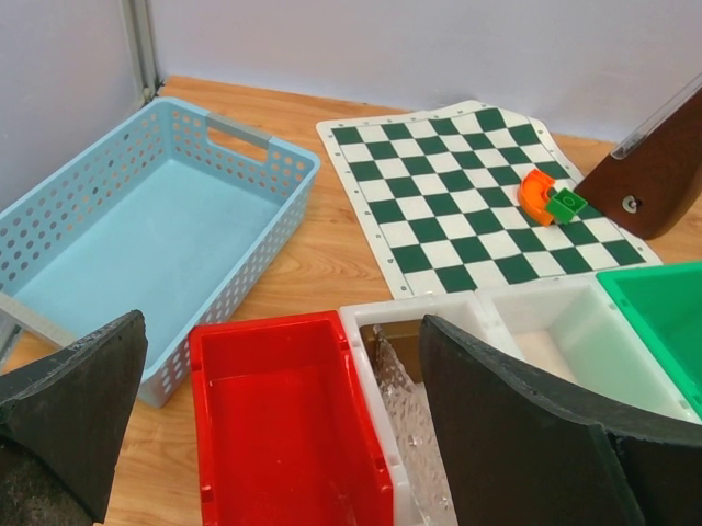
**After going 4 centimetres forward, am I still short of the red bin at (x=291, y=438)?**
Yes

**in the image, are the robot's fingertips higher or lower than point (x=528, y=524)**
Higher

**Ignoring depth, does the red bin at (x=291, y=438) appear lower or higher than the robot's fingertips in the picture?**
Lower

